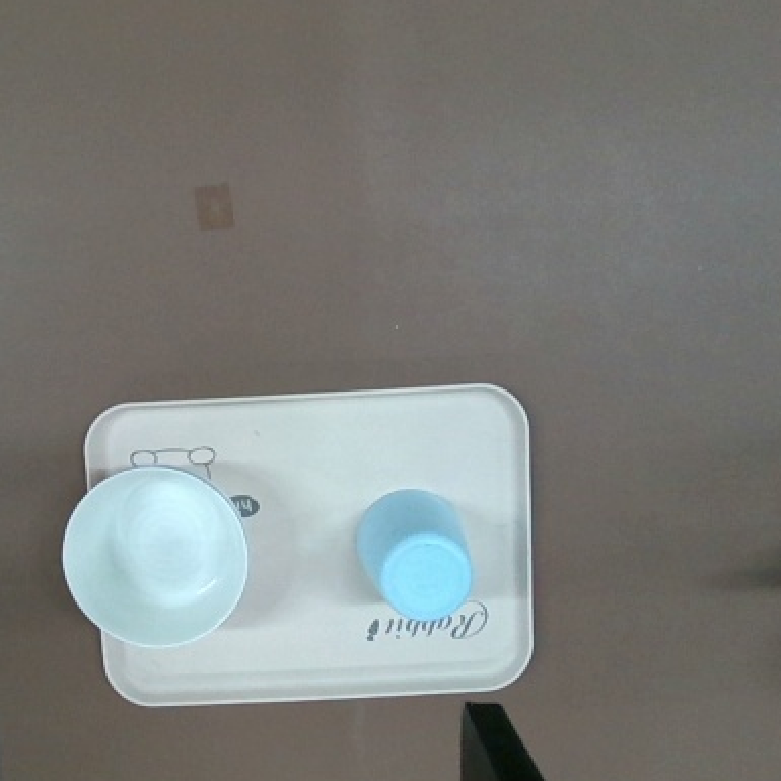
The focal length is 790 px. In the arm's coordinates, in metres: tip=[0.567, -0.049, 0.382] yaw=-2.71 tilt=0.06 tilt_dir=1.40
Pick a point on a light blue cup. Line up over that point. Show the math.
Light blue cup: pixel (412, 550)
Spot straight below the gripper: (287, 435)
Offset right in the image ≈ 0.077 m
Offset up in the image ≈ -0.057 m
Image right, in the arm's axes = (cos(yaw), sin(yaw)) = (cos(-2.71), sin(-2.71)) = (-0.908, -0.418)
Image up, in the arm's axes = (-sin(yaw), cos(yaw)) = (0.418, -0.908)
Move = offset right × image right + offset up × image up = 0.077 × (-0.908, -0.418) + (-0.057) × (0.418, -0.908) = (-0.094, 0.020) m
New position = tip + move = (0.567, -0.049) + (-0.094, 0.020) = (0.473, -0.029) m
Distance to move = √((-0.094)² + 0.020²) = 0.096 m
Lined up before the move (within 0.02 m)? 0.096 ≥ 0.02, so no
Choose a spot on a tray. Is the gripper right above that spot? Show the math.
Tray: pixel (301, 463)
Spot straight below the gripper: (287, 435)
Offset right in the image ≈ 0.010 m
Offset up in the image ≈ -0.020 m
Image right, in the arm's axes = (cos(yaw), sin(yaw)) = (cos(-2.71), sin(-2.71)) = (-0.908, -0.418)
Image up, in the arm's axes = (-sin(yaw), cos(yaw)) = (0.418, -0.908)
Move = offset right × image right + offset up × image up = 0.010 × (-0.908, -0.418) + (-0.020) × (0.418, -0.908) = (-0.017, 0.014) m
New position = tip + move = (0.567, -0.049) + (-0.017, 0.014) = (0.550, -0.035) m
Distance to move = √((-0.017)² + 0.014²) = 0.022 m
Lined up (within 0.02 m)? 0.022 ≥ 0.02, so no
